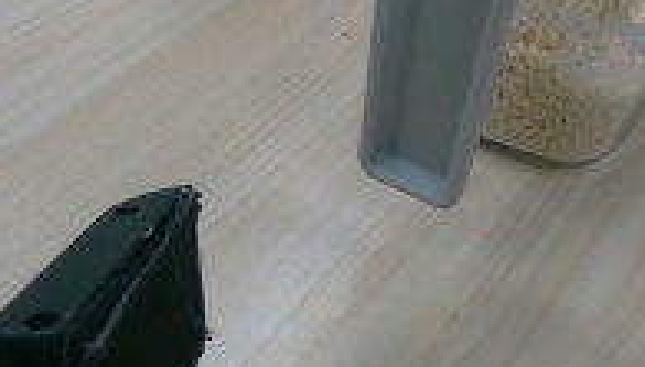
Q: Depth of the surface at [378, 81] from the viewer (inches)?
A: Approx. 4.9 inches.
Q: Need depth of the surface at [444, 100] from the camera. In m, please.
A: Approx. 0.123 meters.
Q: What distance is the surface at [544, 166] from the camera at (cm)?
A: Approx. 17.4 centimeters.
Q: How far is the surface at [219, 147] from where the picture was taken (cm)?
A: Approx. 17.8 centimeters.
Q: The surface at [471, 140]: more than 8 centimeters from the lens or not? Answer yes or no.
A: Yes.
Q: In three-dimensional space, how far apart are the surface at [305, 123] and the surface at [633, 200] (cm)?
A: Approx. 8.3 centimeters.
